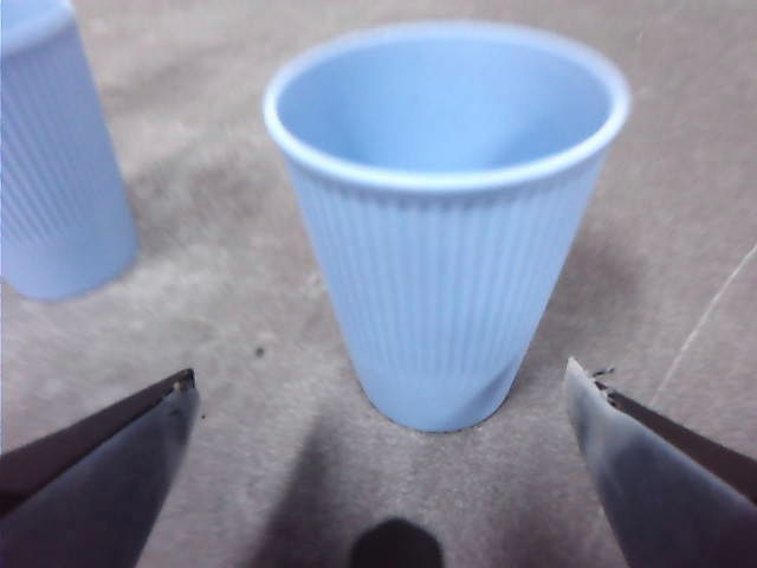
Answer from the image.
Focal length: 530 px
Operator: Looking at the wrist feed, should the fingers be moved up or down to point at the cup at x=442, y=144?
Robot: Head up to aim at the cup at x=442, y=144.
Operator: How far must the jaws travel forward to reach the level of the cup at x=442, y=144? Measure in mm.
Robot: 62 millimeters in the pointing direction.
Operator: What lateral correction lines the TCP up with the cup at x=442, y=144? Measure in mm.
Robot: Best guess: 18 millimeters right.
